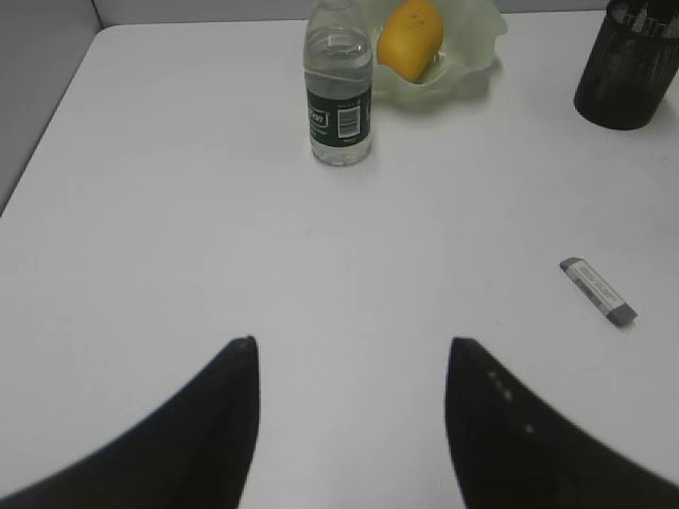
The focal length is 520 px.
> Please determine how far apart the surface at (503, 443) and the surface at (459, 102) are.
20.3 inches
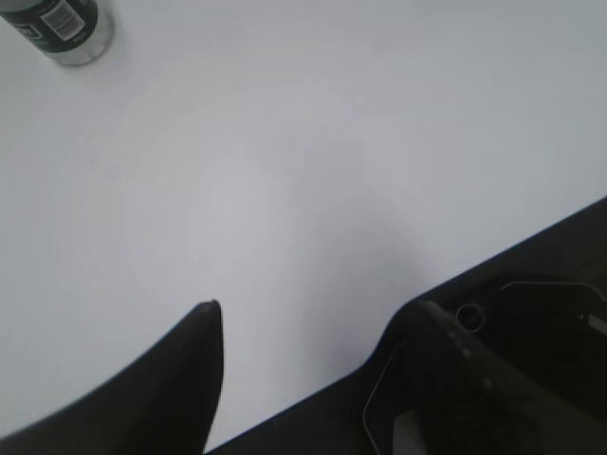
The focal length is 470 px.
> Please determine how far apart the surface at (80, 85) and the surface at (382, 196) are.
10.1 inches
